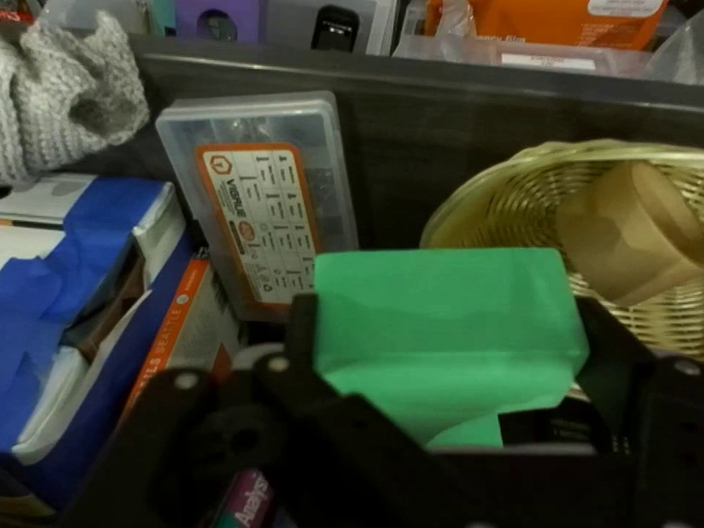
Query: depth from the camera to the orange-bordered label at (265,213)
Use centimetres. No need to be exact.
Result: 32 cm.
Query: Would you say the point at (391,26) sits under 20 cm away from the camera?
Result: No.
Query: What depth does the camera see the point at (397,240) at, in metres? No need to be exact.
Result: 0.35 m.
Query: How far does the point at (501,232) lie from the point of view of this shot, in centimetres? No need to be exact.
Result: 31 cm.
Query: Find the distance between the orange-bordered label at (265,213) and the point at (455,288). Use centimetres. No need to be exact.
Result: 19 cm.
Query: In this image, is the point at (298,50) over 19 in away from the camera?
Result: No.
